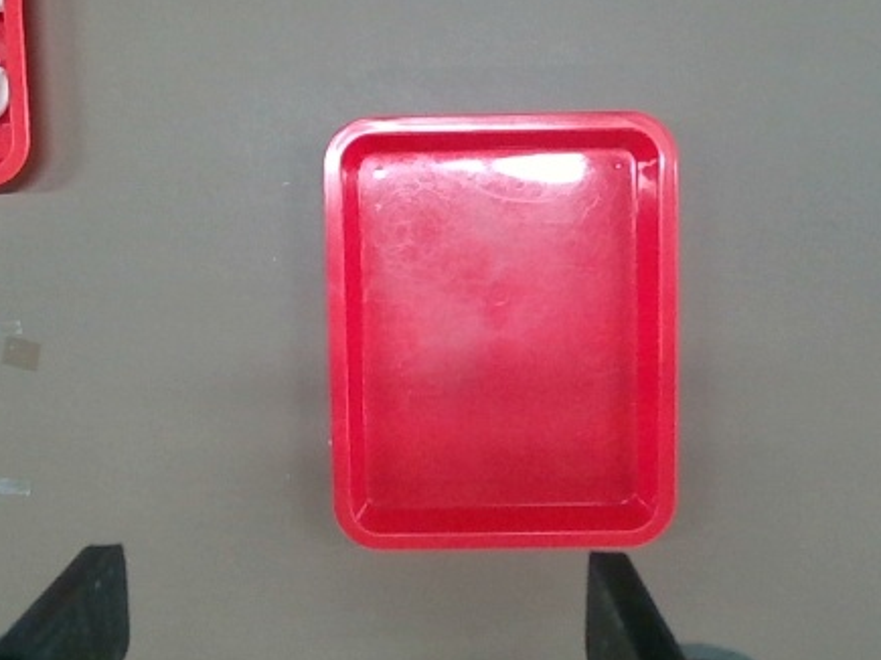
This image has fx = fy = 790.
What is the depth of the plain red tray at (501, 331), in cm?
60.7
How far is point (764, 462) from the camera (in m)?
0.63
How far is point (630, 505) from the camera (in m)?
0.62
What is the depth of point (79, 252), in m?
0.63
